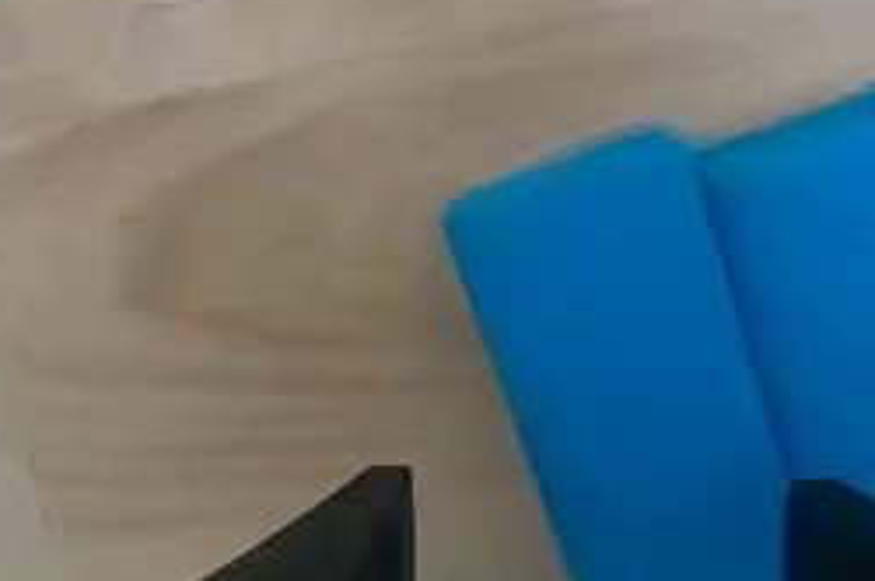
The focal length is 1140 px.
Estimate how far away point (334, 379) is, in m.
0.12
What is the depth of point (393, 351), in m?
0.12
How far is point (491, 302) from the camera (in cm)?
10.8
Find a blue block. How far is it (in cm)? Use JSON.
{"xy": [589, 260], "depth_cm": 10.7}
